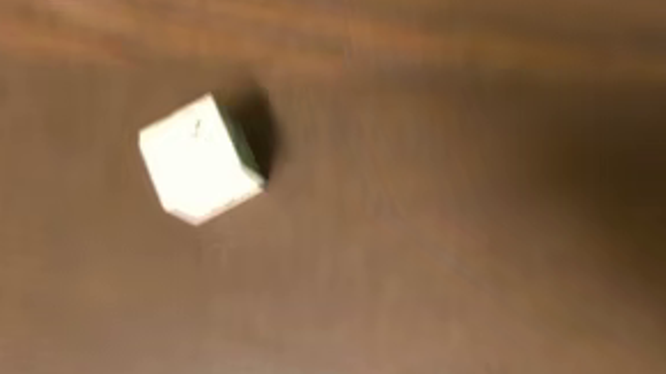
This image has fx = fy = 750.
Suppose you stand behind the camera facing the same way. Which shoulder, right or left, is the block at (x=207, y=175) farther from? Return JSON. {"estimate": "right"}
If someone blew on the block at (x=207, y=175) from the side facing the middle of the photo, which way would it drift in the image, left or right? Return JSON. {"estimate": "left"}
